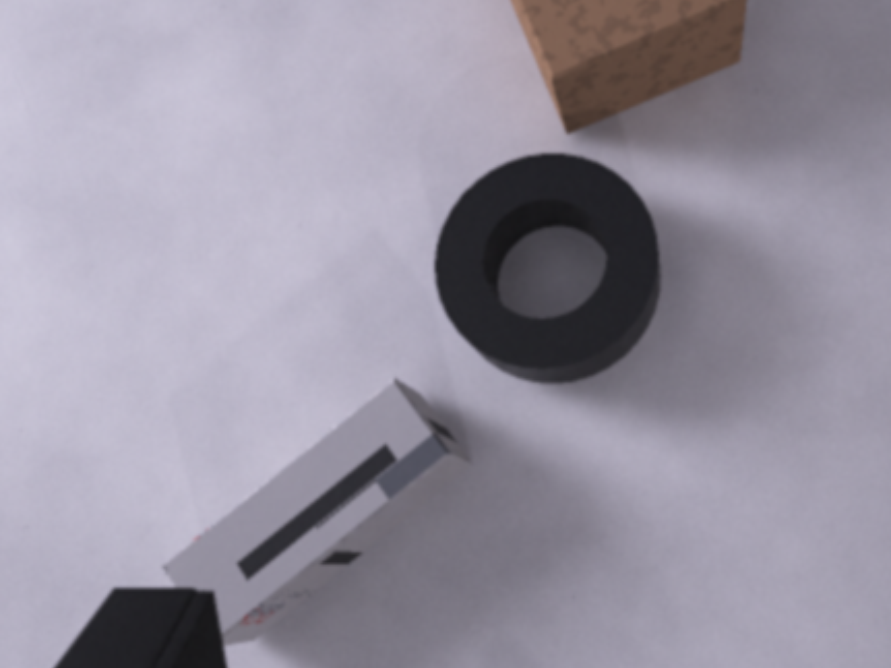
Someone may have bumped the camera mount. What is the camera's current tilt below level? 69°
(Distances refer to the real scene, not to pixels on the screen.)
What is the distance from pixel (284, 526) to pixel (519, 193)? 10.3 centimetres
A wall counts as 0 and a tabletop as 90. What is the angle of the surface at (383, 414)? 90°
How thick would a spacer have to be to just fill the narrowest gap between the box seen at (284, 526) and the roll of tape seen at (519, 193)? 1.9 centimetres
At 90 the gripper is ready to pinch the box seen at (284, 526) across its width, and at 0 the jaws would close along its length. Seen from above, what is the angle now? 38°
